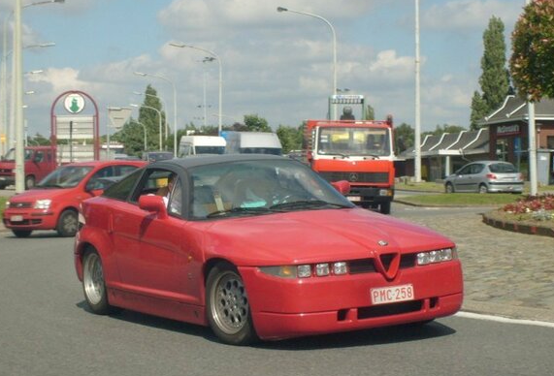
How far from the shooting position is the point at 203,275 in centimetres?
840

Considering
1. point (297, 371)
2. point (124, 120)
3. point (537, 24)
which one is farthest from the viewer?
point (124, 120)

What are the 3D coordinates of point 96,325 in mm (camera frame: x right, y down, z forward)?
(-1595, 1214, 9627)

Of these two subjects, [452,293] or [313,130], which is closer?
[452,293]

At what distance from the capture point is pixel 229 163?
938cm

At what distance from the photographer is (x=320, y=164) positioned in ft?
94.1

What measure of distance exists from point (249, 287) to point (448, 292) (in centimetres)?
157

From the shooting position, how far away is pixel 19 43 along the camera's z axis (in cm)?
3182

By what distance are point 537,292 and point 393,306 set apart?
384 cm

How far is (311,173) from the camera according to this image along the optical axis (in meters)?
9.59

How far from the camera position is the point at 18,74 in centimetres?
3226

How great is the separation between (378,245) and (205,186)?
6.42 feet

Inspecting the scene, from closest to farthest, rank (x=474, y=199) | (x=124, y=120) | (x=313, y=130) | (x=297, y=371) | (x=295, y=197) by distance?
(x=297, y=371) < (x=295, y=197) < (x=313, y=130) < (x=474, y=199) < (x=124, y=120)

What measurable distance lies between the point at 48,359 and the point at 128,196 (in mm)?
2602

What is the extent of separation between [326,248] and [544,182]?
58.5 meters

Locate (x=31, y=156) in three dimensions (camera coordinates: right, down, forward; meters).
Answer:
(-11.64, -1.50, 51.64)

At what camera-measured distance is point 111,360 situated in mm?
7755

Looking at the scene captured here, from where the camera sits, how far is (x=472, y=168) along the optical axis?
46.8 meters

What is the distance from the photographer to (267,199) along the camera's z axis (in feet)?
29.7

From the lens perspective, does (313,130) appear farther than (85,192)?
Yes

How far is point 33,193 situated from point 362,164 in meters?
9.35

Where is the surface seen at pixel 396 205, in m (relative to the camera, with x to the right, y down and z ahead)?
(3.93, 0.59, 35.81)
